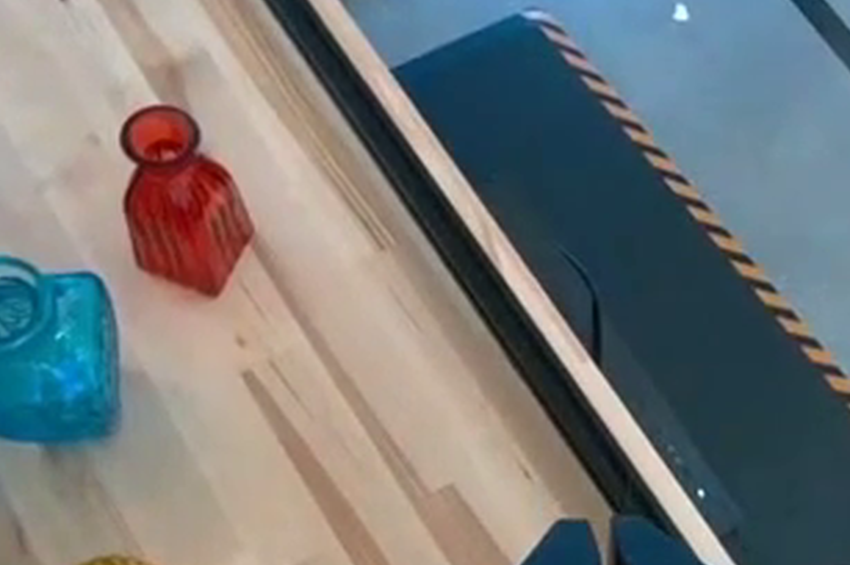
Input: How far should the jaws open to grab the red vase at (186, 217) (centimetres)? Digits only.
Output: 5.7
